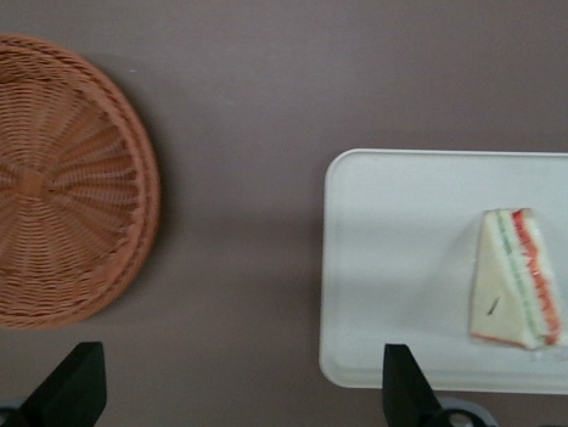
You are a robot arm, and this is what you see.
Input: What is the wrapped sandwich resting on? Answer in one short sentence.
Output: The sandwich is on the white tray.
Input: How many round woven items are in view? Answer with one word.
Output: One
Input: Okay, the spot at <498, 285> versus the spot at <433, 383>: which one's closer to the camera?
Output: the spot at <498, 285>
Input: Estimate the camera's range to the tray @ <389, 265>.
Output: 515 millimetres
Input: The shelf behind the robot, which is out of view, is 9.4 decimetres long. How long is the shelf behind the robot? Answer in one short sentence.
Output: The shelf behind the robot is 9.4 decimetres long.
Input: i need the depth for the spot at <511, 135>
Output: 486 millimetres
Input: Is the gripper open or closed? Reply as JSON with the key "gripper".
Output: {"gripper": "open"}
Input: Need depth of the spot at <27, 258> from the camera.
Output: 519 millimetres
